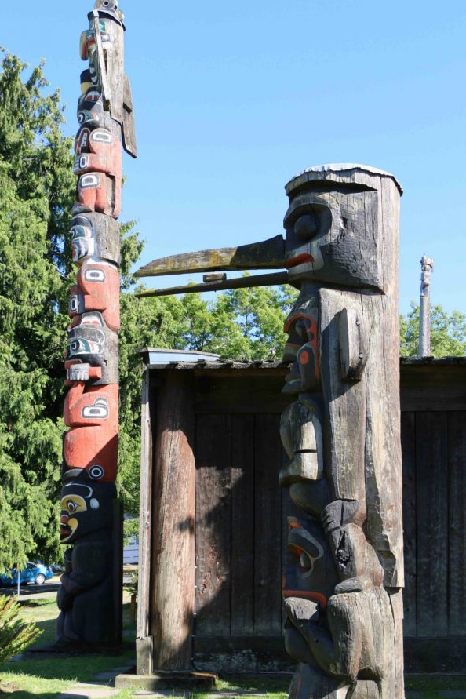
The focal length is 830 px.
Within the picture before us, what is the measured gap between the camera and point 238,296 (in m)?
33.0

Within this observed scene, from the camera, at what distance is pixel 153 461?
30.9ft

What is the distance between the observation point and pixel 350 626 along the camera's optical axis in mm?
5554

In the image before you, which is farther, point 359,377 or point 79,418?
point 79,418

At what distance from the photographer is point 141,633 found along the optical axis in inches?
347

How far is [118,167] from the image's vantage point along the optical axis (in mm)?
14509

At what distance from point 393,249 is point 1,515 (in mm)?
14148

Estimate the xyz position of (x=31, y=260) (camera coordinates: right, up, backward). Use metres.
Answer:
(-4.94, 2.17, -20.53)

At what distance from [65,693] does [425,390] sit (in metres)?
5.00

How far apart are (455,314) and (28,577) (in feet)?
70.3

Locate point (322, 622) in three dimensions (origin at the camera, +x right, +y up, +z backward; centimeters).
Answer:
(62, -188, -573)

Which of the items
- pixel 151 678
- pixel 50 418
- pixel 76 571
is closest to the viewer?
pixel 151 678

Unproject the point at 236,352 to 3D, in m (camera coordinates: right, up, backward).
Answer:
(0.13, -0.12, -30.72)

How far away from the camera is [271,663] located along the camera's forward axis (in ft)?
30.3

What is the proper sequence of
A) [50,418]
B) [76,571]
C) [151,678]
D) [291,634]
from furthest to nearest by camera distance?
[50,418] > [76,571] > [151,678] > [291,634]

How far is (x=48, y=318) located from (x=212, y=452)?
41.1 ft

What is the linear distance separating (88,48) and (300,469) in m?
11.3

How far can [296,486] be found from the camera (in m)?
6.12

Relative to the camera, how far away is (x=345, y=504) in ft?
19.2

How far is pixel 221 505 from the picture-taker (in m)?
9.63

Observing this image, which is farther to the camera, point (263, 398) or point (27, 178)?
point (27, 178)

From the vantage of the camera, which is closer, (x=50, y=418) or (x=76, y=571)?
(x=76, y=571)

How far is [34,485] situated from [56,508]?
76 cm
